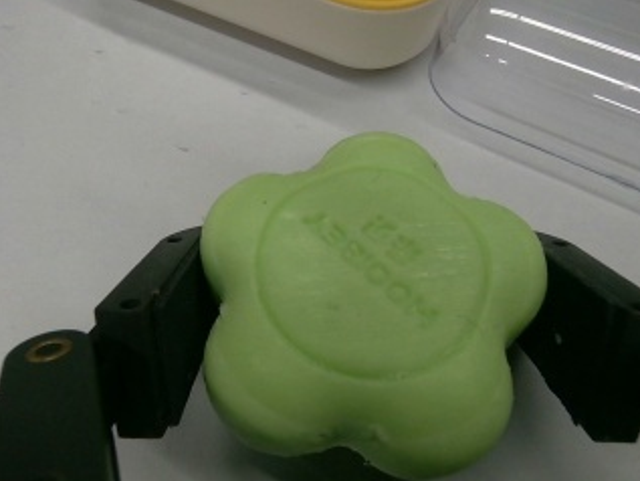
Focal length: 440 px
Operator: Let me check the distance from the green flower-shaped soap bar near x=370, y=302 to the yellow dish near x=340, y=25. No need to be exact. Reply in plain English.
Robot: That's roughly 89 millimeters.
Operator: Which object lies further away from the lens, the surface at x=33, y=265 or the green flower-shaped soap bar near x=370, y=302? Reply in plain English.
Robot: That would be the surface at x=33, y=265.
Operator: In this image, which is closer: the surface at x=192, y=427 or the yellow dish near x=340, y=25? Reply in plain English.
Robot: That's the surface at x=192, y=427.
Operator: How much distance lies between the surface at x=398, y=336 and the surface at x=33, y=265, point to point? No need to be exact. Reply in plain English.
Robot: Approximately 98 millimeters.
